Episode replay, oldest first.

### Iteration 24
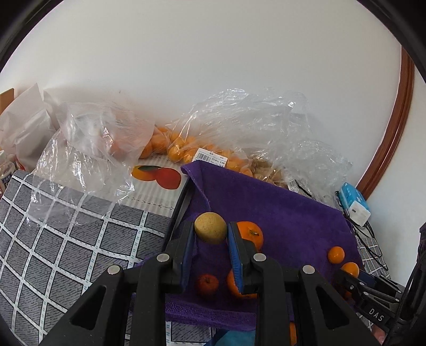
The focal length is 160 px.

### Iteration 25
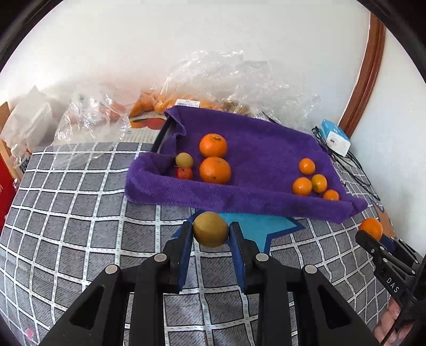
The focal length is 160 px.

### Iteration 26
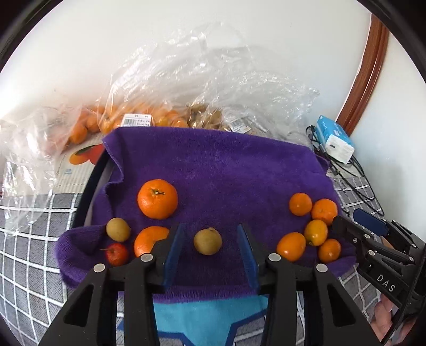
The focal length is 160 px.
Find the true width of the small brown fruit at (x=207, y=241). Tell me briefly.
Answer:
1.0 in or so.
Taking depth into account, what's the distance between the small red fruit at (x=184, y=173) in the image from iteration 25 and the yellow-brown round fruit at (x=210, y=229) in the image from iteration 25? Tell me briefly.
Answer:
About 4.3 in apart.
